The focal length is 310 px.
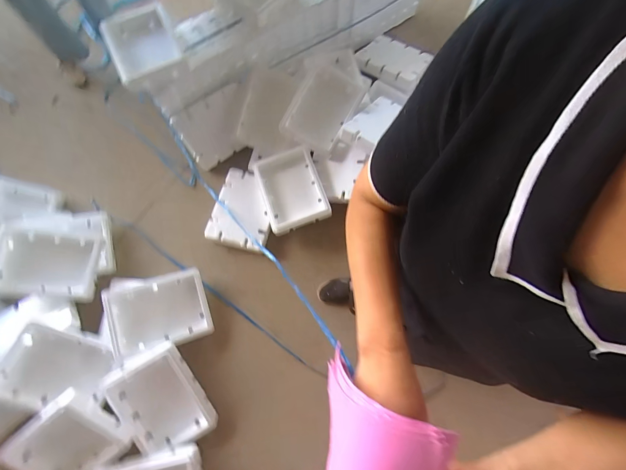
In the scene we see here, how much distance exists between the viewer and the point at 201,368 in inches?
46.88

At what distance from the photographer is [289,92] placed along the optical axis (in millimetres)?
1585

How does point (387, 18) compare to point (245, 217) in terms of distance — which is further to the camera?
point (387, 18)

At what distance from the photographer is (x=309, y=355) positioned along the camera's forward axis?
1.29 meters

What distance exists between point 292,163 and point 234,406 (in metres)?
1.03

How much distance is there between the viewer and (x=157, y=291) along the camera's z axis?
1234mm

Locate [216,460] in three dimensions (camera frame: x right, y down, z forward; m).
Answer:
(-0.355, 0.823, 1.134)

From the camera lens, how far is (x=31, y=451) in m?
1.05

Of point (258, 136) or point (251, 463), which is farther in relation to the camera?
point (258, 136)

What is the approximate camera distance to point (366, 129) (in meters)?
1.28

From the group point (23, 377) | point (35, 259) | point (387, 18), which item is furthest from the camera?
point (387, 18)

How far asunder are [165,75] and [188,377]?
1188mm

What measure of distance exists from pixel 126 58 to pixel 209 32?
0.36 meters

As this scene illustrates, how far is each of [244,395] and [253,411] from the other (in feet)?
0.22

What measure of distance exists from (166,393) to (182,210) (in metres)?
0.74

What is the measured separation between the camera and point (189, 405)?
1.17m

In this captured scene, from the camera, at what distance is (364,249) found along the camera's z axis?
1.245 feet

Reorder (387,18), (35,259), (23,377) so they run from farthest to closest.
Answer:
1. (387,18)
2. (35,259)
3. (23,377)

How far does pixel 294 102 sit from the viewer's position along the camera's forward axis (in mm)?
1331

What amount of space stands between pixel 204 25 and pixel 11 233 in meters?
1.14

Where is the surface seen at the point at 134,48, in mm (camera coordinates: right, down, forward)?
(-743, -772, 1285)

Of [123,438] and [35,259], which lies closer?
[123,438]

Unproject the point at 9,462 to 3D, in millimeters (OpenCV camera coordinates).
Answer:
(-1010, 757, 1032)
